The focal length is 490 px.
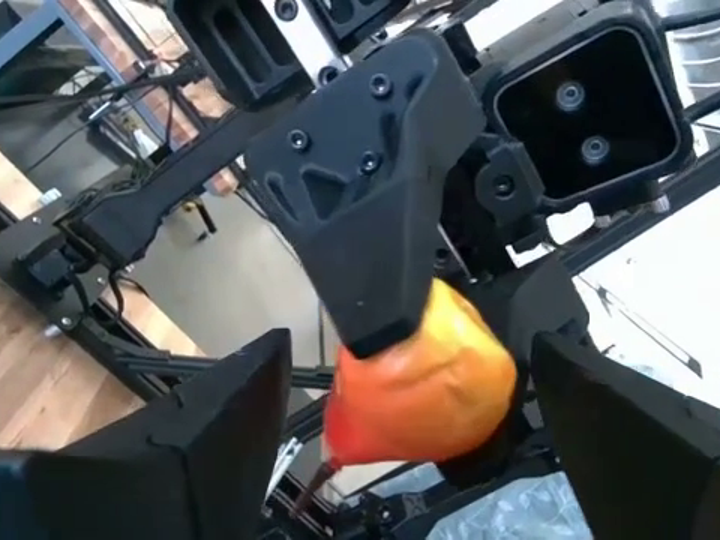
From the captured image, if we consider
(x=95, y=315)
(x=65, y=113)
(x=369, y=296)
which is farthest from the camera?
(x=65, y=113)

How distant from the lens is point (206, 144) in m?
0.513

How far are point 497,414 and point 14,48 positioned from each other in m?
1.709

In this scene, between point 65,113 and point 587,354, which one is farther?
point 65,113

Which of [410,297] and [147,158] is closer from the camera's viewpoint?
[410,297]

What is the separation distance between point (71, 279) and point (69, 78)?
1.892 meters

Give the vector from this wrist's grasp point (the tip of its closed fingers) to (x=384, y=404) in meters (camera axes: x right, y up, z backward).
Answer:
(-0.007, -0.002, 0.029)

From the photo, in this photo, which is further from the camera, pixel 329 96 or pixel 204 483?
pixel 329 96

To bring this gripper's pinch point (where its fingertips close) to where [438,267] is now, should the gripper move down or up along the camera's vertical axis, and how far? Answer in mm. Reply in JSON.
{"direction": "up", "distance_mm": 21}

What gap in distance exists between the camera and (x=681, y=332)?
12.420 ft

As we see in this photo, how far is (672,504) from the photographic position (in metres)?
0.063

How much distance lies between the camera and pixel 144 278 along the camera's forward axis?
7.650ft

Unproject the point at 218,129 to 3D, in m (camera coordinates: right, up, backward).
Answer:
(-0.149, 0.148, -0.513)

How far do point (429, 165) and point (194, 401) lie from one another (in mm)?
71

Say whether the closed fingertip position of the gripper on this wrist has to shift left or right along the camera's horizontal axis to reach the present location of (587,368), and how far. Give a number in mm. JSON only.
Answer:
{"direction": "right", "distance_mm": 28}

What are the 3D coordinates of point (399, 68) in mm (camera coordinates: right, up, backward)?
(10, 49, -117)

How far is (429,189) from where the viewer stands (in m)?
0.105

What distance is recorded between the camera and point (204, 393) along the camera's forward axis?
74mm

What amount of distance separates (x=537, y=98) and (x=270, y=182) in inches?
3.40

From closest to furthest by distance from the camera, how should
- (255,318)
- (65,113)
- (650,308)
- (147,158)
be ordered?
(65,113)
(147,158)
(255,318)
(650,308)

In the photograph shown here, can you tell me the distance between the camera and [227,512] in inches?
2.86

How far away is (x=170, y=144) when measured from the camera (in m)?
1.476

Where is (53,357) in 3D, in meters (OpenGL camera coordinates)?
(-0.339, -0.097, -0.535)

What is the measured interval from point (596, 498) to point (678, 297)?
4.437 metres

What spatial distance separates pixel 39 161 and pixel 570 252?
6.726 ft

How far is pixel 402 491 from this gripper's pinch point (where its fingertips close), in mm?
770

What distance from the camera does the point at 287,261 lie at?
13.841ft
